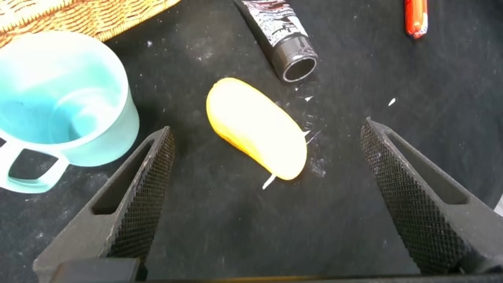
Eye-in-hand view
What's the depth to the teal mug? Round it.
Roughly 24 cm.
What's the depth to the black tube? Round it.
Roughly 30 cm.
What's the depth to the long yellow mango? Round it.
Roughly 24 cm.
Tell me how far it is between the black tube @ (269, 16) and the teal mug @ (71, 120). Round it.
My estimate is 24 cm.
